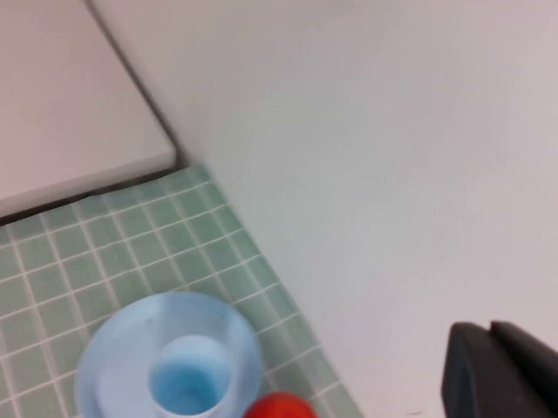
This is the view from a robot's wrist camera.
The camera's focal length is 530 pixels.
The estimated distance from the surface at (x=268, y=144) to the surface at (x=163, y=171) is 30.8cm.
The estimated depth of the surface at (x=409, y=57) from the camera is 34.4cm.
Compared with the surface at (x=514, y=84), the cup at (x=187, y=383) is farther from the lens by 28.9cm.
